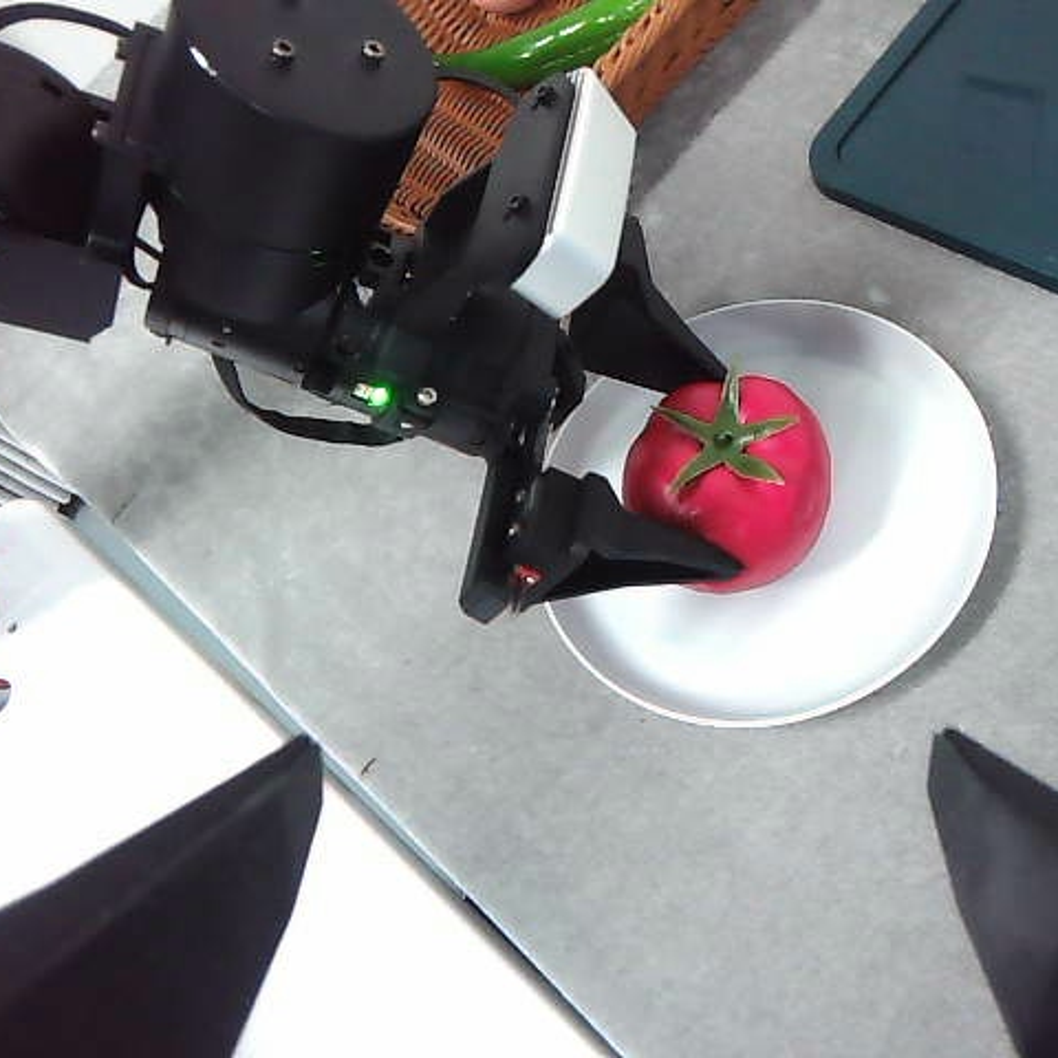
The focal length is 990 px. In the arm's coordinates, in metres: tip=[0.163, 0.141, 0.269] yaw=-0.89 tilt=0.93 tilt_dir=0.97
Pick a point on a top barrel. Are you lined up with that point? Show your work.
Top barrel: at (289, 113)
Where the gripper would land if lowered vertically: (892, 961)
Offset right in the picture ≈ -0.075 m
Offset up in the picture ≈ 0.143 m
Picture right, in the arm's axes = (cos(yaw), sin(yaw)) = (cos(-0.89), sin(-0.89)) = (0.629, -0.777)
Picture up, in the arm's axes = (-sin(yaw), cos(yaw)) = (0.777, 0.629)
Move = offset right × picture right + offset up × picture up = -0.075 × (0.629, -0.777) + 0.143 × (0.777, 0.629) = (0.064, 0.148) m
Target = tip + move = (0.163, 0.141) + (0.064, 0.148) = (0.227, 0.289) m
Length of the move = √(0.064² + 0.148²) = 0.161 m
Lined up (within 0.02 m)? 0.161 ≥ 0.02, so no
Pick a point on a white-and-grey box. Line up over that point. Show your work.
White-and-grey box: at (102, 750)
Where the gripper would land if lowered vertically: (892, 961)
Offset right in the picture ≈ -0.350 m
Offset up in the picture ≈ 0.099 m
Picture right, in the arm's axes = (cos(yaw), sin(yaw)) = (cos(-0.89), sin(-0.89)) = (0.629, -0.777)
Picture up, in the arm's axes = (-sin(yaw), cos(yaw)) = (0.777, 0.629)
Move = offset right × picture right + offset up × picture up = -0.350 × (0.629, -0.777) + 0.099 × (0.777, 0.629) = (-0.143, 0.334) m
Target = tip + move = (0.163, 0.141) + (-0.143, 0.334) = (0.020, 0.475) m
Length of the move = √((-0.143)² + 0.334²) = 0.363 m
Lined up before the move (within 0.02 m)? 0.363 ≥ 0.02, so no
